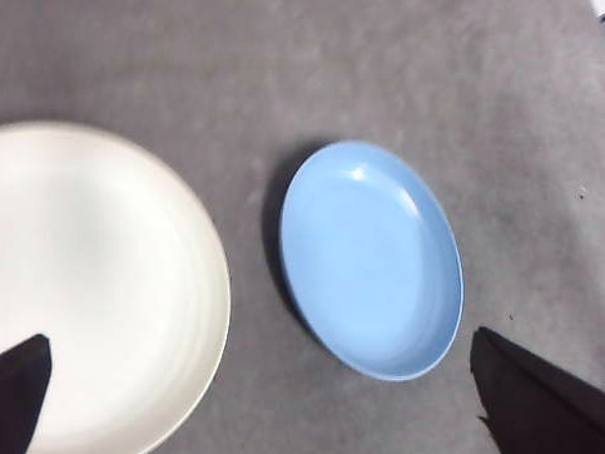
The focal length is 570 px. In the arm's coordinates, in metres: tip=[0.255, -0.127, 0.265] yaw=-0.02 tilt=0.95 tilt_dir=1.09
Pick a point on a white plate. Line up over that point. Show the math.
White plate: at (41, 297)
Going straight down, the gripper lands at: (27, 437)
Offset right in the image ≈ -0.006 m, ignoring height (the point only appears right of the landing spot because of the viewpoint)
Offset up in the image ≈ 0.077 m
Image right, in the arm's axes = (cos(yaw), sin(yaw)) = (cos(-0.02), sin(-0.02)) = (1.000, -0.020)
Image up, in the arm's axes = (-sin(yaw), cos(yaw)) = (0.020, 1.000)
Move = offset right × image right + offset up × image up = -0.006 × (1.000, -0.020) + 0.077 × (0.020, 1.000) = (-0.004, 0.077) m
New position = tip + move = (0.255, -0.127) + (-0.004, 0.077) = (0.251, -0.050) m
Distance to move = √((-0.004)² + 0.077²) = 0.077 m
Already lined up (within 0.02 m)? 0.077 ≥ 0.02, so no
